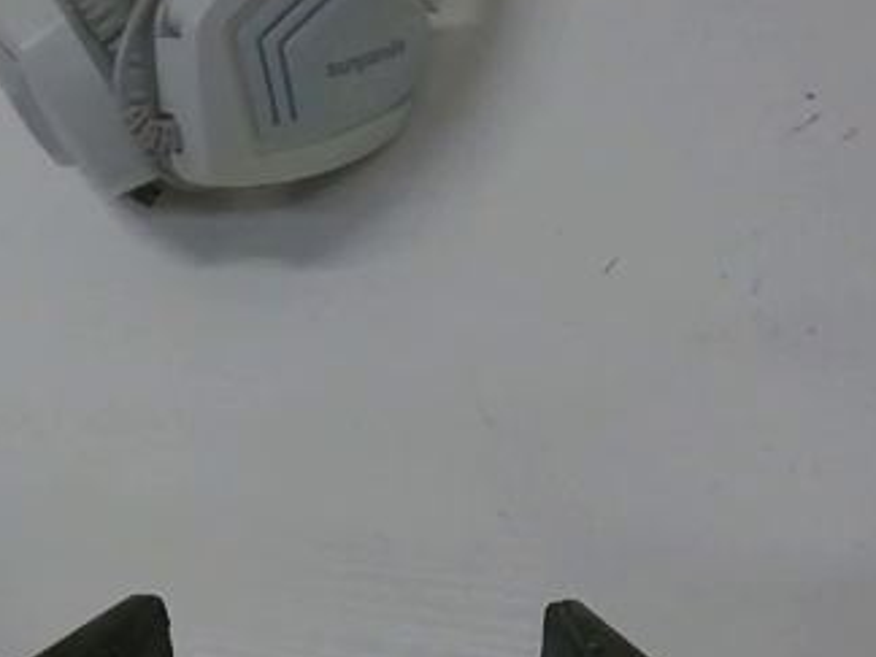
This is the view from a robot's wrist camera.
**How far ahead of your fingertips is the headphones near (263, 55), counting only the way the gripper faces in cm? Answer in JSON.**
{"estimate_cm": 23.5}

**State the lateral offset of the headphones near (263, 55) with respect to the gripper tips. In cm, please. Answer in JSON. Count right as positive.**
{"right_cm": -3.6}

